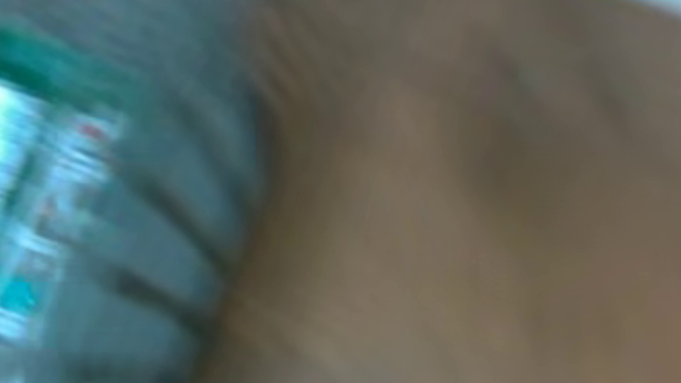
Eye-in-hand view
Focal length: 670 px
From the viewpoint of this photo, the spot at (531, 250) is 17.1in away.
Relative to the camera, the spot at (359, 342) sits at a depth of 16.9in.
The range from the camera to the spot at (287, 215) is 18.0in.
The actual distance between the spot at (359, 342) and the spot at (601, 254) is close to 6.7in.
